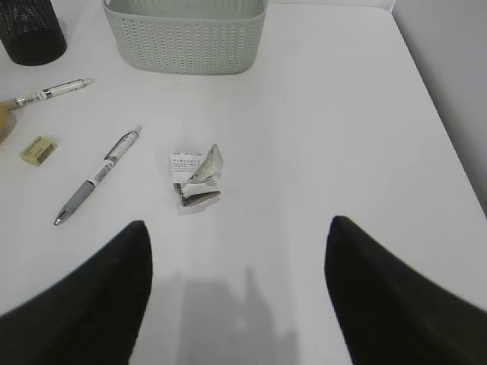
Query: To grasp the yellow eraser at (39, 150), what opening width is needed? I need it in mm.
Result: Approx. 23 mm.
